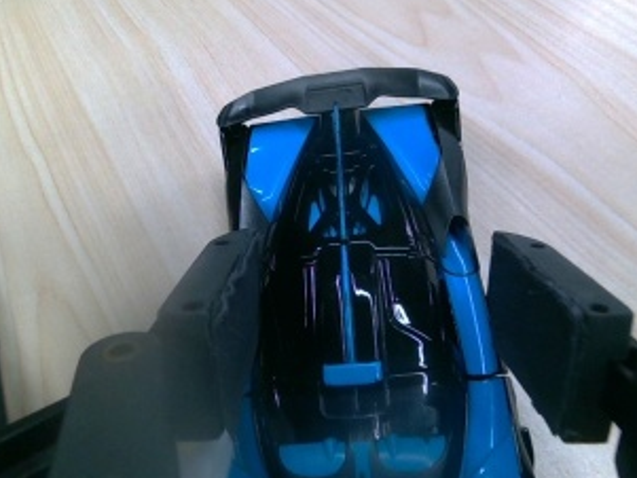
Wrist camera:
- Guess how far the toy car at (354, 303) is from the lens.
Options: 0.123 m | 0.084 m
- 0.084 m
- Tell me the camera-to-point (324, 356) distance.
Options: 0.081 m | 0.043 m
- 0.081 m
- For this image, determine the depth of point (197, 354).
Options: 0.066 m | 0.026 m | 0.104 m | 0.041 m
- 0.066 m
